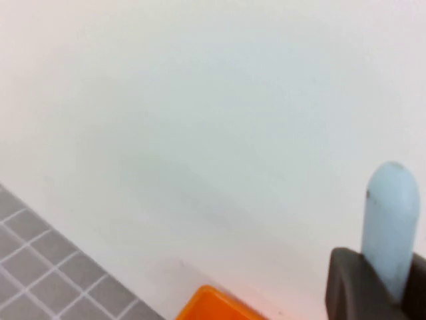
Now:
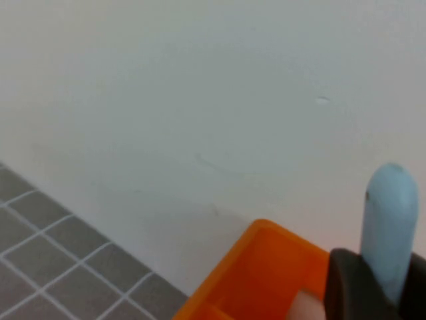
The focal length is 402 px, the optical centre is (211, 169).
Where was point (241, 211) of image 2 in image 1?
[199, 267]
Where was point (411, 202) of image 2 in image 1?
moved
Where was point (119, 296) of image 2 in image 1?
out of view
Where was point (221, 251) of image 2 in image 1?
[187, 292]
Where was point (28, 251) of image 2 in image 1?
[44, 291]
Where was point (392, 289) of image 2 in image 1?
on the gripper
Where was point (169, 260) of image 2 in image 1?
[150, 294]
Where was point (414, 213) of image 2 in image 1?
moved
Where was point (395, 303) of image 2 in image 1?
on the gripper
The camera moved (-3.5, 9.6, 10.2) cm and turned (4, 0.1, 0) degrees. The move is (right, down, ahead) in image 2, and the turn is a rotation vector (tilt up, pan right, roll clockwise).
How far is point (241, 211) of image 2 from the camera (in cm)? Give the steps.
Same point in image 1: (199, 267)
Lens distortion: small
Without the rotation = (199, 267) rotated by (-4, -0.1, 0) degrees = (198, 297)
Shift in y = 297 - 211 = 86 px
Pixels from centre = 297 - 169 = 128 px
Depth = (focal length * move down - pixels from centre * move ahead) / shift = (402 * 9.6 - 128 * 10.2) / 86 = (3859.2 - 1305.6) / 86 = 2553.6 / 86 = 29.7 cm
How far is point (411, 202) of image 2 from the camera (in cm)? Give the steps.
Same point in image 1: it moved, so can't triangulate
Depth by eye ≈ 11.2 cm
